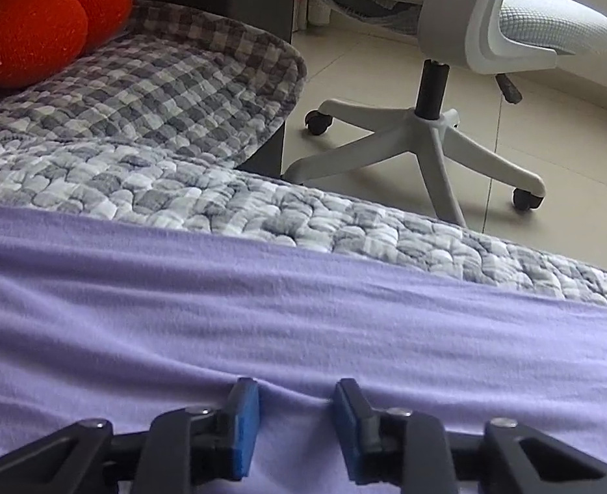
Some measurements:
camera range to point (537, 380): 17.0 centimetres
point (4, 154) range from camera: 28.4 centimetres
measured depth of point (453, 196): 81.8 centimetres
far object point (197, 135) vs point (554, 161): Point (554, 161)
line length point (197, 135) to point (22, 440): 34.3 centimetres
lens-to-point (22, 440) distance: 13.5 centimetres
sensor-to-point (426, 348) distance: 18.0 centimetres
